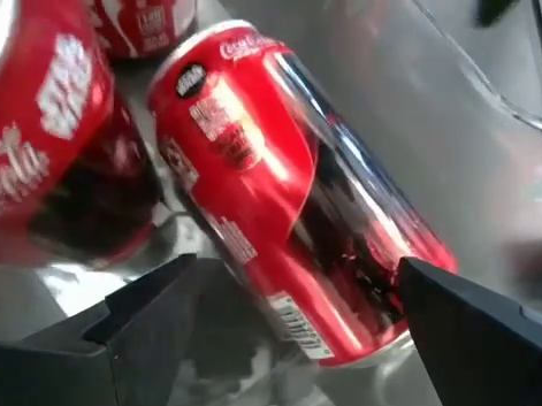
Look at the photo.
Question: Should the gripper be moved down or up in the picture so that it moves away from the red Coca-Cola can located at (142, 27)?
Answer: down

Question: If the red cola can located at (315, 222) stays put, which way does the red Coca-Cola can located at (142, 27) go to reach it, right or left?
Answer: right

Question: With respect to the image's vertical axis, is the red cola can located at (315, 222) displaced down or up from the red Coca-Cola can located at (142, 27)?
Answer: down

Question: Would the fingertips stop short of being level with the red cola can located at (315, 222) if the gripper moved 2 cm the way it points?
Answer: no

